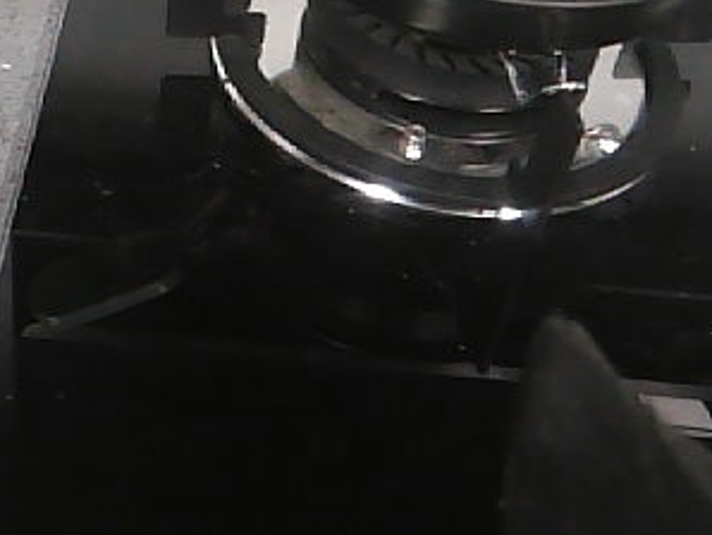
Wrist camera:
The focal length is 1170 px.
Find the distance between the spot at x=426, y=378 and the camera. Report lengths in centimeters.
35 centimeters
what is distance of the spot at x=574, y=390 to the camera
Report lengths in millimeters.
111 millimeters
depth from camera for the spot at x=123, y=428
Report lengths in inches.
12 inches
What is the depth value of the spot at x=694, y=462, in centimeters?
10 centimeters
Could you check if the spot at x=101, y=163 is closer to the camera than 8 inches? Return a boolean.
false
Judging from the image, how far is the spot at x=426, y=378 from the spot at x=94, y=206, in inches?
5 inches
